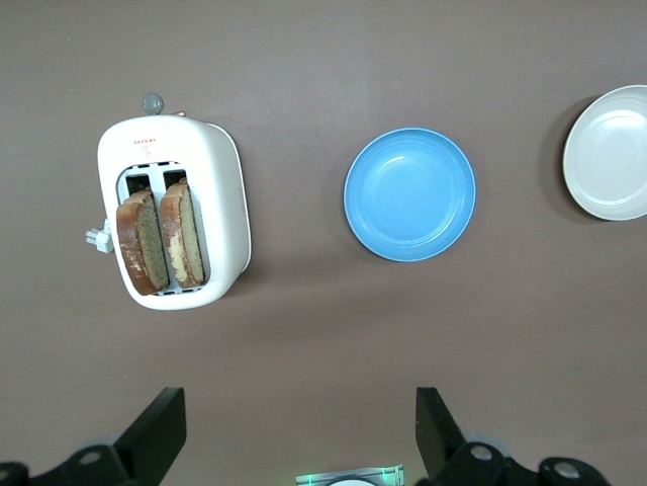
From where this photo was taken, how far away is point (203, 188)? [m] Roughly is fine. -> 0.43 metres
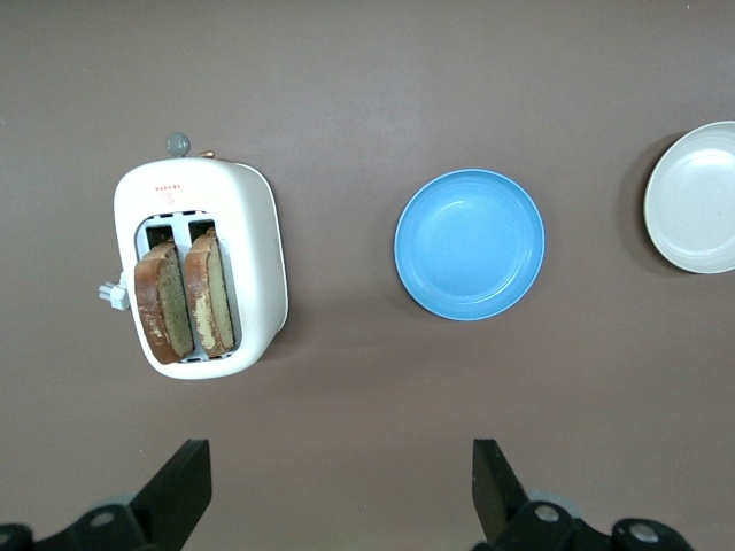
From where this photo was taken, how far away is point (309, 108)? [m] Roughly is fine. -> 0.56 metres
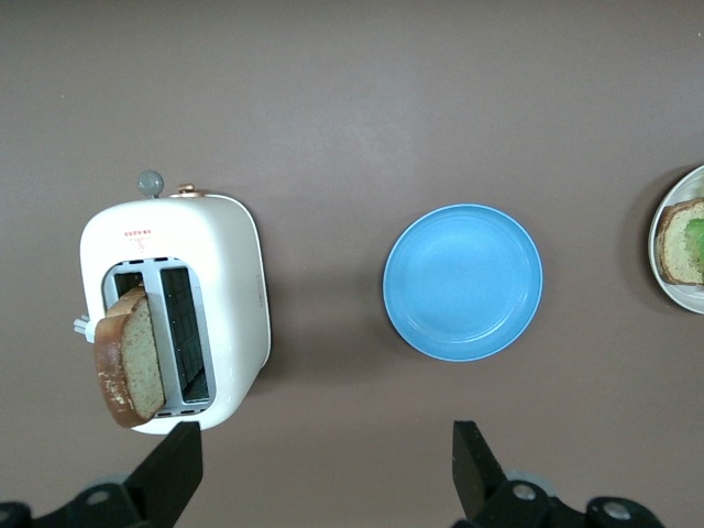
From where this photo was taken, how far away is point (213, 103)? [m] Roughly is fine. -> 0.51 metres
